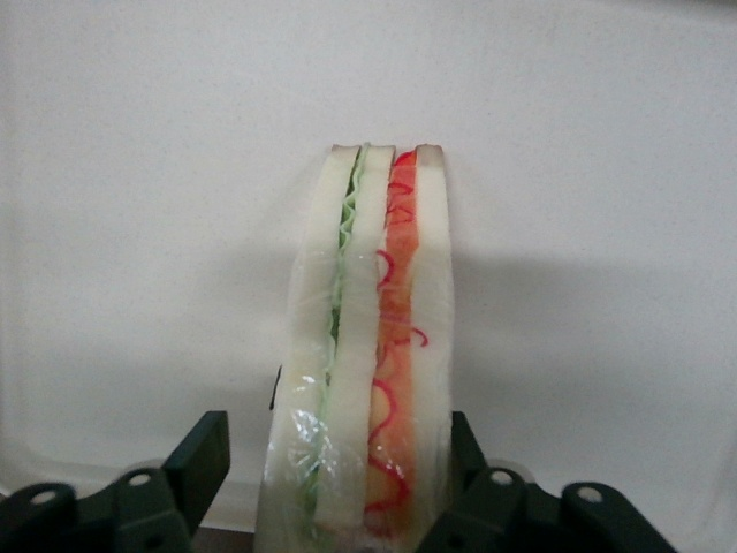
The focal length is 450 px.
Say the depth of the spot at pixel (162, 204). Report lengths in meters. 0.191
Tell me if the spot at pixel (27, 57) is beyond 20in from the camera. no
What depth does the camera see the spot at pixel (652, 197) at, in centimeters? 18.8
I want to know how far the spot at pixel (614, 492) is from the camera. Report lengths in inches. 4.0
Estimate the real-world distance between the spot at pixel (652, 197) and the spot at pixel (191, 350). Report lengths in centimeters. 21.4
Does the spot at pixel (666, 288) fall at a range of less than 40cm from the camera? yes
